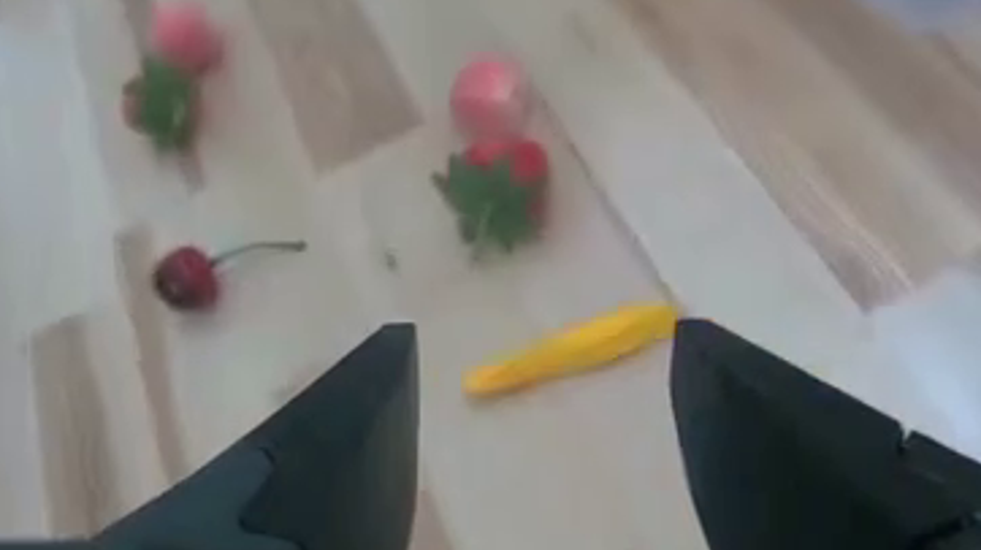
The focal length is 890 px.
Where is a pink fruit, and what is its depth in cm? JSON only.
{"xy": [185, 36], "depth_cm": 37.8}
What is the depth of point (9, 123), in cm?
41.7
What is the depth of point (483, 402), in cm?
27.6
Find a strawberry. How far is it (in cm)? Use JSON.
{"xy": [494, 185], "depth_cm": 28.2}
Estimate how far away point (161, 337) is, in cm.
32.6
